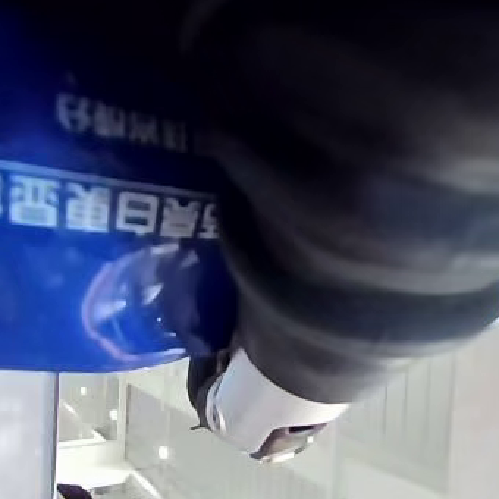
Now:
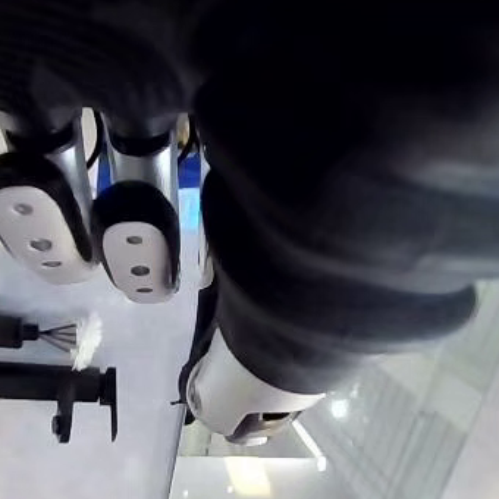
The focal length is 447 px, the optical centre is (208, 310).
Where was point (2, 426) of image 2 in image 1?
out of view
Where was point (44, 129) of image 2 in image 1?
moved
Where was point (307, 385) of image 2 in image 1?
on the gripper
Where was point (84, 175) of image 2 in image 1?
out of view
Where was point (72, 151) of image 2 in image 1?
out of view
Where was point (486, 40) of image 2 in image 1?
on the gripper
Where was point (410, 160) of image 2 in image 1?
on the gripper
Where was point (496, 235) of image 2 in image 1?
on the gripper
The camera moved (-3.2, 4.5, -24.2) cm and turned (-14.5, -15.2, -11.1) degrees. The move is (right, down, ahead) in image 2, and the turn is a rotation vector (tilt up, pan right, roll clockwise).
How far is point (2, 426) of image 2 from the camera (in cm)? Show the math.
Match in image 1: out of view, so can't triangulate
Depth by eye ≈ 70.2 cm
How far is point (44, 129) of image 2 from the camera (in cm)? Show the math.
Match in image 1: it moved, so can't triangulate
Depth by eye ≈ 8.5 cm
